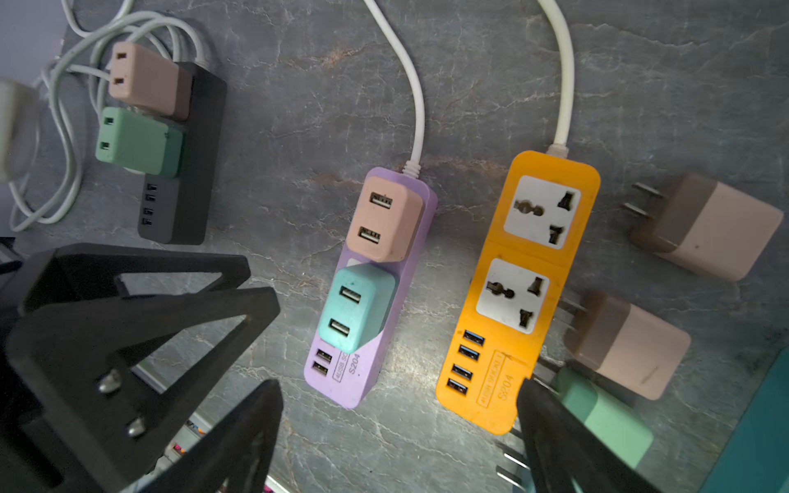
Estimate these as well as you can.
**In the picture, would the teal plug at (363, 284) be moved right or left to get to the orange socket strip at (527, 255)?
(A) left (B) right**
(B)

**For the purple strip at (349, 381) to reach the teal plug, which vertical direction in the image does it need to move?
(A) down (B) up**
(B)

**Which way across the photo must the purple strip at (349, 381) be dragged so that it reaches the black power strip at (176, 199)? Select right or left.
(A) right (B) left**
(B)

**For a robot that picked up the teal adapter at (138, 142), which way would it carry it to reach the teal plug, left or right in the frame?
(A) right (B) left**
(A)

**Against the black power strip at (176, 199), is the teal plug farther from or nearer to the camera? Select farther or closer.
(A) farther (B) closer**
(B)

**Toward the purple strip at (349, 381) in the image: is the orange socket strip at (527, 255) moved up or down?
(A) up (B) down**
(B)

